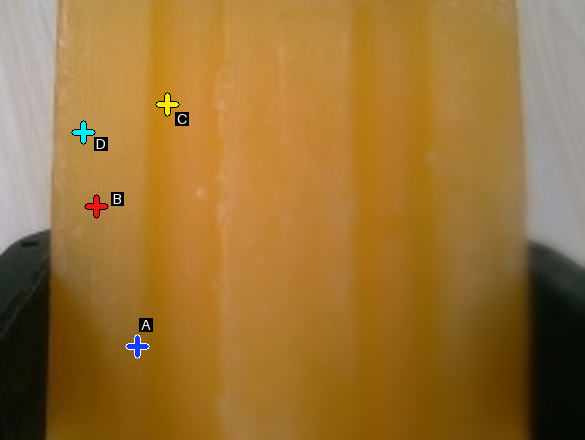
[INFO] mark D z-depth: 3.0 inches
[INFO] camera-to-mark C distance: 3.0 inches
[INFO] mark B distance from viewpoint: 3.0 inches
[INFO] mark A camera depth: 3.0 inches
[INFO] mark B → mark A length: 0.8 inches
